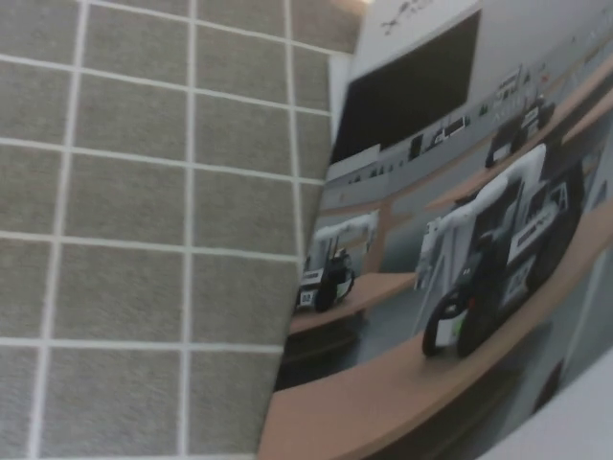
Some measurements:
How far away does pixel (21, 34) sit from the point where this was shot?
It's 27.4 cm away.
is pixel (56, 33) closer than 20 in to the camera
Yes.
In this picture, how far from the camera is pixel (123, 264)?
It's roughly 24.3 cm from the lens.
